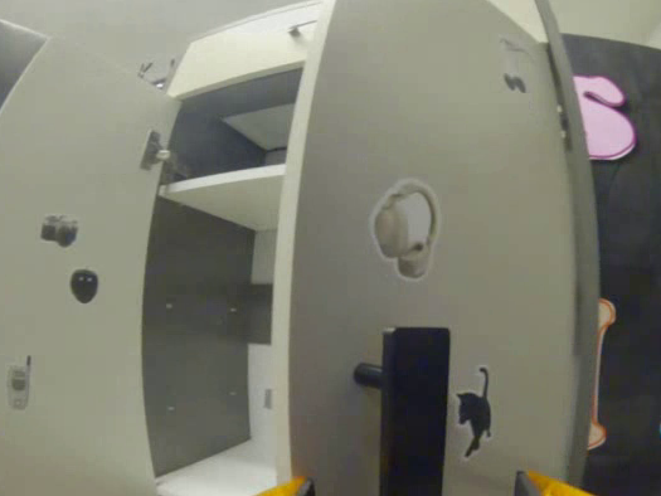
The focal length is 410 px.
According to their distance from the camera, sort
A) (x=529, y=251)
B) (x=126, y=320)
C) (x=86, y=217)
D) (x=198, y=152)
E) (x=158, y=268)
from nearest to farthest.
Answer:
(x=529, y=251) → (x=86, y=217) → (x=126, y=320) → (x=158, y=268) → (x=198, y=152)

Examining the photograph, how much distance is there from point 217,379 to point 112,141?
0.45m

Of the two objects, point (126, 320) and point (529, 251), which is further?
point (126, 320)

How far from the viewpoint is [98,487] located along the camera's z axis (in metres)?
0.33

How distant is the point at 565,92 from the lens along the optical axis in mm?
324

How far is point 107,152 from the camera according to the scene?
42.4 cm

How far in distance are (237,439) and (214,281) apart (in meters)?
0.33

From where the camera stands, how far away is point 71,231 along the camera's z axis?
0.38 metres

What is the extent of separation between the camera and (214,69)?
1.715ft

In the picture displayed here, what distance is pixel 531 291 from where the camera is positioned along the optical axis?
24.6cm

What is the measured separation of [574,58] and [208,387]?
3.321ft

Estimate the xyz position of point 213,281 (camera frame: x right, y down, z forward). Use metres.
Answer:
(-0.194, 0.056, 0.641)

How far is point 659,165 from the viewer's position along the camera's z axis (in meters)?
0.55

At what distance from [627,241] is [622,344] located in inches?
8.05

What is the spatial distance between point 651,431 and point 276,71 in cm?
87.5

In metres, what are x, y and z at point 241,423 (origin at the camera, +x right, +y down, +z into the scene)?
(-0.179, 0.355, 0.666)

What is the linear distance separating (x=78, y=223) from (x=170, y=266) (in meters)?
0.18

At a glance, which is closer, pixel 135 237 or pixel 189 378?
pixel 135 237

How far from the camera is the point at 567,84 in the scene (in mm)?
326

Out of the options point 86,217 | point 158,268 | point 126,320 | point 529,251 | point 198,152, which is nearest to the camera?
point 529,251

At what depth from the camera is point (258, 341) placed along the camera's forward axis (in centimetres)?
72.2

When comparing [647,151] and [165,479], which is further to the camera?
[647,151]

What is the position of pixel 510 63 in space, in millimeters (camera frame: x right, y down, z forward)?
(141, -189, 290)
